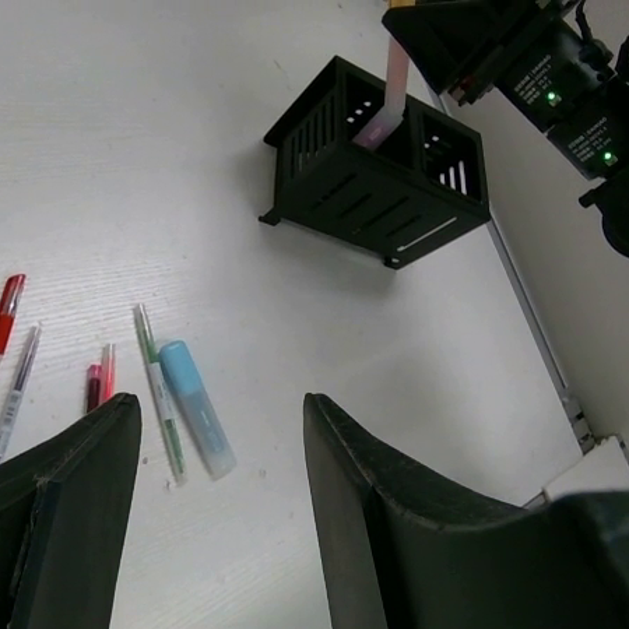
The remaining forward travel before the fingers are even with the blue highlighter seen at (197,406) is 0.16 m.
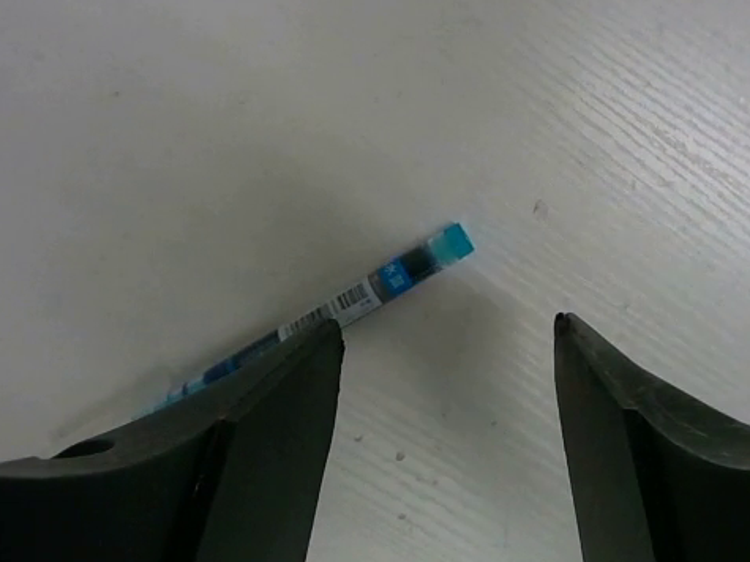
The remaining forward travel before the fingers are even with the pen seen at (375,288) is 0.02 m.
